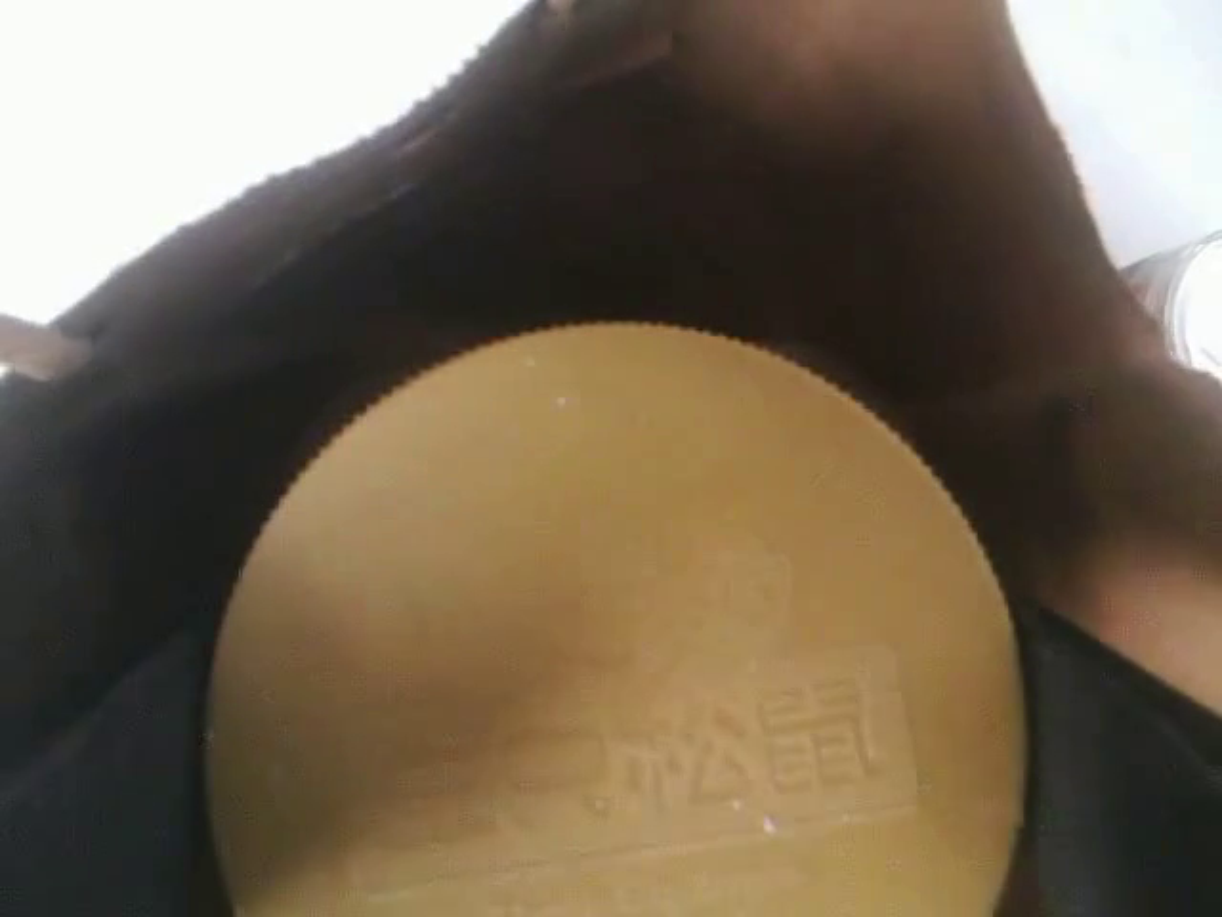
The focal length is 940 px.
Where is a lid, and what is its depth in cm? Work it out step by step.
Pixel: (611, 631)
Edges: (226, 620), (1009, 620)
Apparent span = 1009 - 226 = 783 px
Real span: about 8.6 cm
Distance from the camera = focal length * real span / apparent span = 940 * 8.6 / 783 = 10.3 cm
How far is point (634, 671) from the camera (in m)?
0.10
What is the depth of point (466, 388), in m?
0.10
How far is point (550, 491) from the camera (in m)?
0.10
